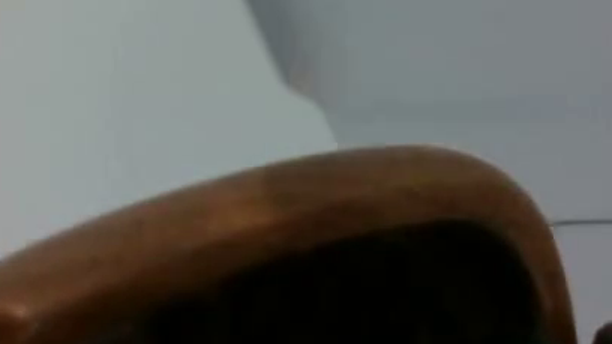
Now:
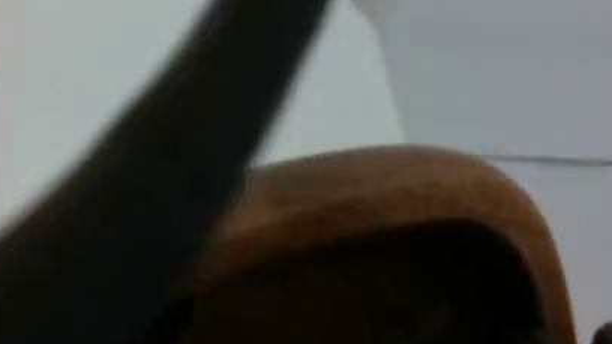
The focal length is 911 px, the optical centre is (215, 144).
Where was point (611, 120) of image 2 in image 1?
[554, 188]
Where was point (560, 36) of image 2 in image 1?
[488, 112]
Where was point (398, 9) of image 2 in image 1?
[337, 96]
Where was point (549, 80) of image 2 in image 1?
[488, 153]
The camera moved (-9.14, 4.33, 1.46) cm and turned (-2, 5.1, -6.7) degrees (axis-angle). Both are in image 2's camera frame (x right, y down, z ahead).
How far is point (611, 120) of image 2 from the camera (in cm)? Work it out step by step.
Match in image 1: (554, 188)
Lens distortion: small
Corrected for the turn = (554, 188) rotated by (2, -5.1, 6.7) degrees = (459, 189)
Shift in x = 459 - 611 = -152 px
Pixels from centre = 459 - 215 = 244 px
Depth = (focal length * move right - pixels from centre * move ahead) / shift = (911 * (-9.14) - 244 * 1.46) / (-152) = (-8326.54 - 356.24) / (-152) = -8682.78 / (-152) = 57.1 cm
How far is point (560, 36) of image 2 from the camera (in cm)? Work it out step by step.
Match in image 1: (488, 112)
Lens distortion: small
Corrected for the turn = (488, 112) rotated by (2, -5.1, 6.7) degrees = (406, 108)
Shift in x = 406 - 560 = -154 px
Pixels from centre = 406 - 215 = 191 px
Depth = (focal length * move right - pixels from centre * move ahead) / shift = (911 * (-9.14) - 191 * 1.46) / (-154) = (-8326.54 - 278.86) / (-154) = -8605.4 / (-154) = 55.9 cm
